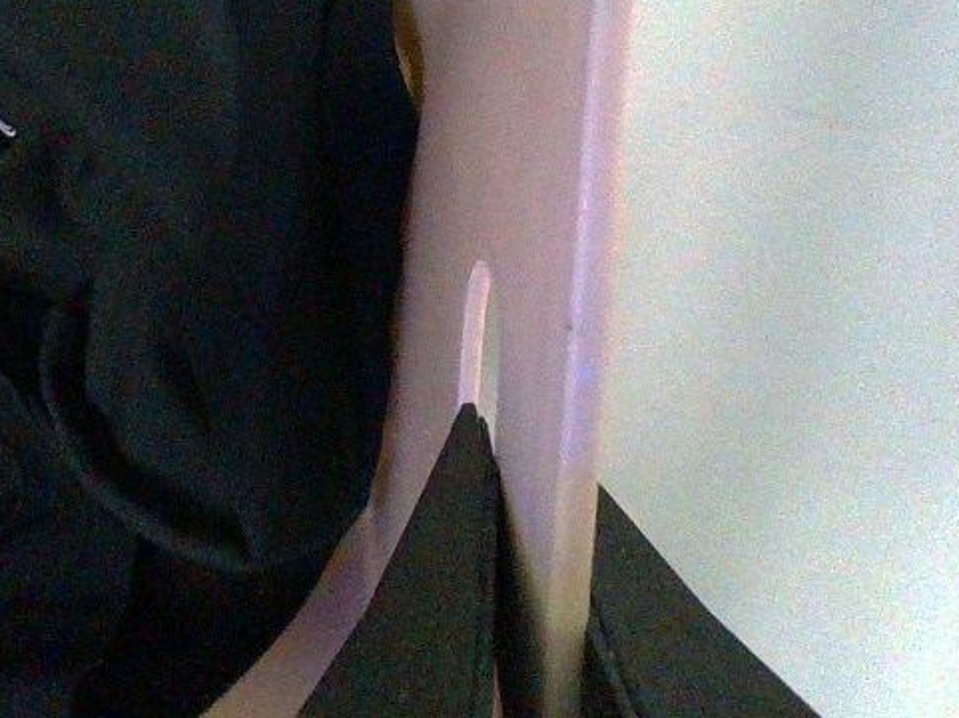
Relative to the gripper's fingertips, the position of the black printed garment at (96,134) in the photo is higher.
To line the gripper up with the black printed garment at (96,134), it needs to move 9.5 cm left.
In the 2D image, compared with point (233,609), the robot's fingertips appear higher.
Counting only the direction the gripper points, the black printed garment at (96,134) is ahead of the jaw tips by 12.7 cm.
